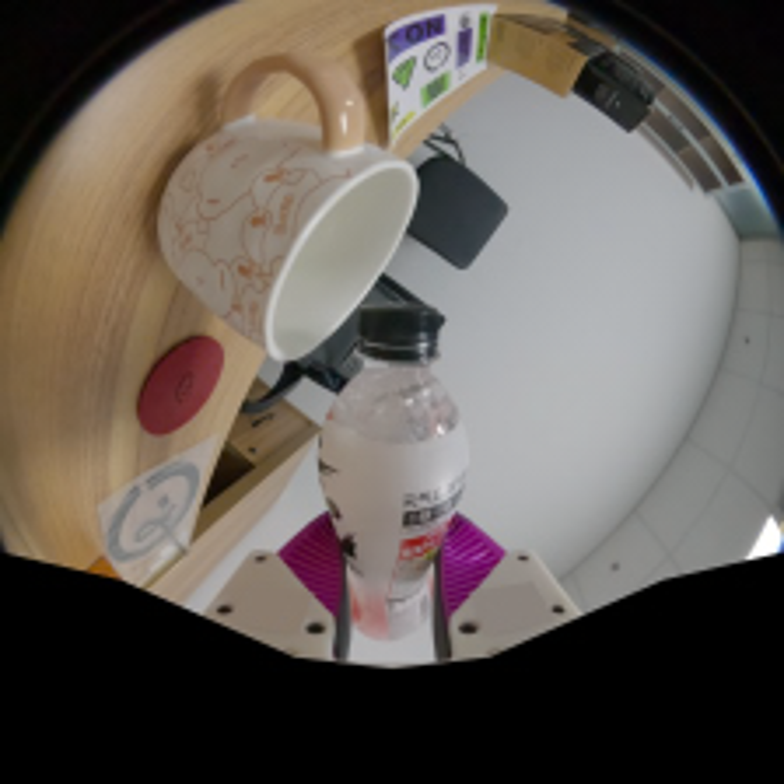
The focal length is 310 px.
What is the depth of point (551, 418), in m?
1.38
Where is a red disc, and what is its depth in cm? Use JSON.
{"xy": [183, 386], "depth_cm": 18.8}
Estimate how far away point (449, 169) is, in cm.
92.7
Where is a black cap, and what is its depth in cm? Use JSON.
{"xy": [404, 330], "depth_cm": 9.1}
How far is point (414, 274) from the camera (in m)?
1.31
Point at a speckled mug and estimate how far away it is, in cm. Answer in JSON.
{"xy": [274, 232], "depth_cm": 6.6}
